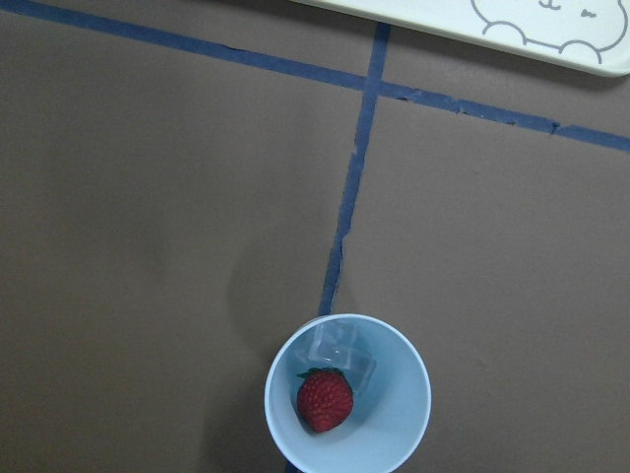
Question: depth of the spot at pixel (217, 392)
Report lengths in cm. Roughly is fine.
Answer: Roughly 29 cm.

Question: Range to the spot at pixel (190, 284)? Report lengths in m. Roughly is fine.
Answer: Roughly 0.29 m.

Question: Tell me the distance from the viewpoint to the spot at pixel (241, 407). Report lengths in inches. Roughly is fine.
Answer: Roughly 11 in.

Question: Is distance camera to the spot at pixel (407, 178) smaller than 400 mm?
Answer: Yep.

